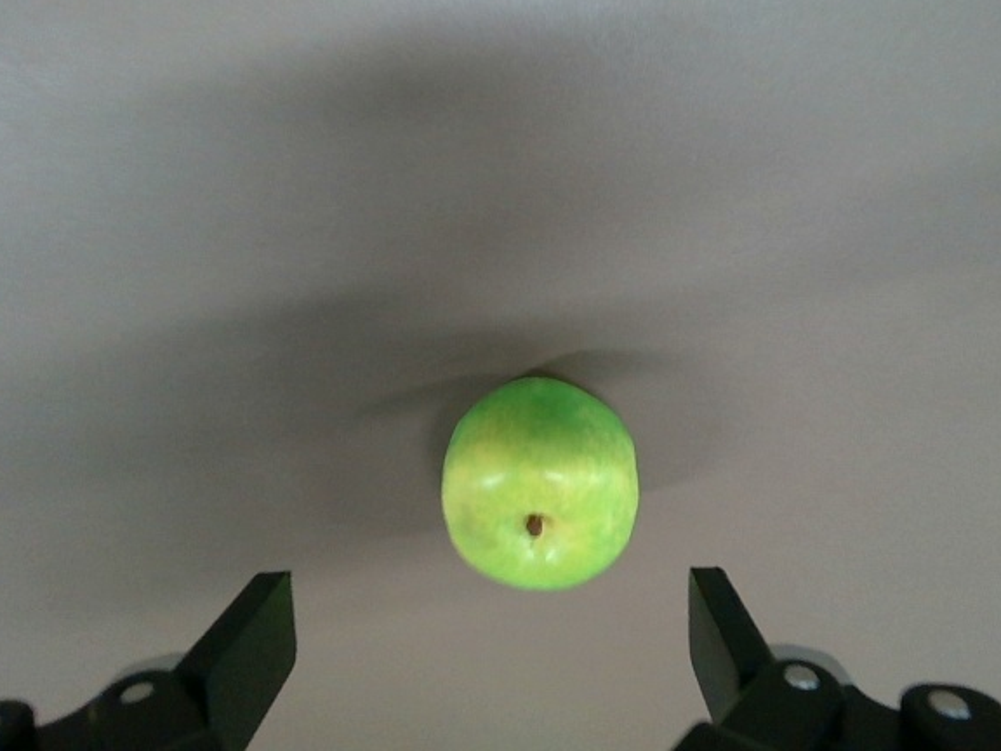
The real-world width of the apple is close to 77 mm.
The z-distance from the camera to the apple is 253 mm.
